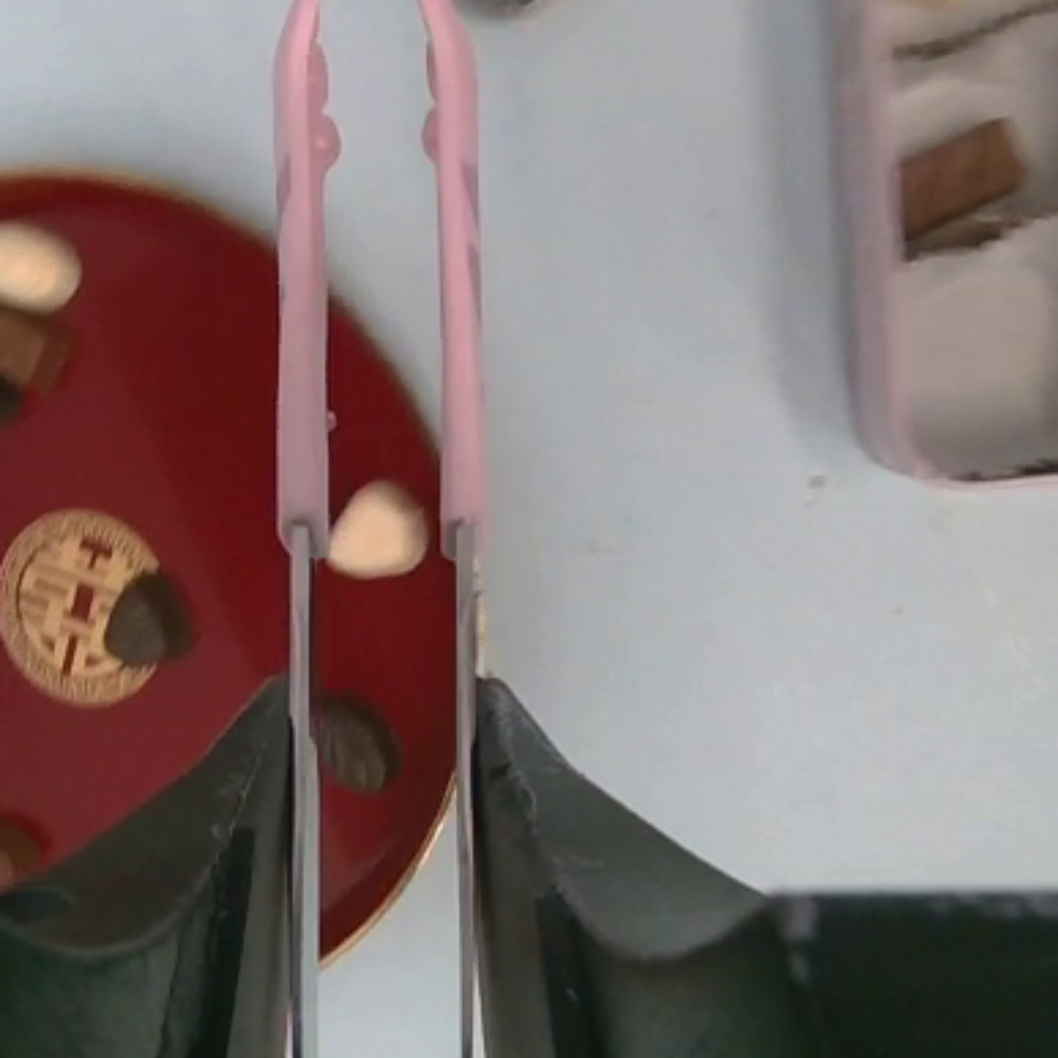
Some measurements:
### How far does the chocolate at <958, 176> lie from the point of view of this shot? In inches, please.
About 11.1 in

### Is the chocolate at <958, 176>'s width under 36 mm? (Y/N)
Y

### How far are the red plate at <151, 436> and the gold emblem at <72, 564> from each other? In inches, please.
About 2.2 in

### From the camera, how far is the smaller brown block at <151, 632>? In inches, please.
About 14.3 in

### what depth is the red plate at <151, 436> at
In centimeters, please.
About 37.0 cm

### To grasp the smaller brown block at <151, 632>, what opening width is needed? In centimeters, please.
About 2.8 cm

